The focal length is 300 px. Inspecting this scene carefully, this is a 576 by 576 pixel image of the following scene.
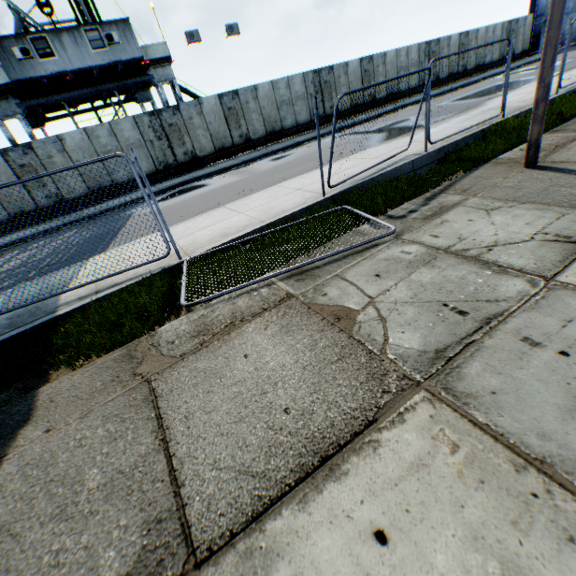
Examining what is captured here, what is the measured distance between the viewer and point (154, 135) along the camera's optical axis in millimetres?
16445

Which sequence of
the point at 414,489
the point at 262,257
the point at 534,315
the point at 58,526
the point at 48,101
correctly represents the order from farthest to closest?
the point at 48,101, the point at 262,257, the point at 534,315, the point at 58,526, the point at 414,489

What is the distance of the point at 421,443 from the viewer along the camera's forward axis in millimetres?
2103

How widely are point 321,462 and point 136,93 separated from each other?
33.7 m

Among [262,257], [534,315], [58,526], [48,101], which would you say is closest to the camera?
[58,526]

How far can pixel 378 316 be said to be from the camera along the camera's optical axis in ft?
10.8

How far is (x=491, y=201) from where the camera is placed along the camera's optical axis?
5019mm

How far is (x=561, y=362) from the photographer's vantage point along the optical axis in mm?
2361

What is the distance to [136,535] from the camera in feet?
6.70

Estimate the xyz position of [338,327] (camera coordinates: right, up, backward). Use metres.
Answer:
(0.56, -0.44, -3.30)

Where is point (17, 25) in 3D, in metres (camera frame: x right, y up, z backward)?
(-15.78, 15.29, -17.33)

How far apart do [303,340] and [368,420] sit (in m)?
1.13

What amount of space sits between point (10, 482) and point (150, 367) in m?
1.44

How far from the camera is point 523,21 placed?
2813 centimetres

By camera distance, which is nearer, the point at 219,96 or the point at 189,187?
the point at 189,187

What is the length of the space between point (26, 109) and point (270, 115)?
14569mm

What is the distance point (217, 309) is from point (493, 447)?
332cm

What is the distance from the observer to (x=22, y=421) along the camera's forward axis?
10.7 feet

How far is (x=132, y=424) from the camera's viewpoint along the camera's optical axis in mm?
2859

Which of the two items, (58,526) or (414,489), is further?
(58,526)

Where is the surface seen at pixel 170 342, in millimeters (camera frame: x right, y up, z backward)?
(-1500, -697, -3817)

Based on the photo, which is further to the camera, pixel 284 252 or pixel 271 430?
pixel 284 252

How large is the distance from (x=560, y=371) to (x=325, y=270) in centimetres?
275
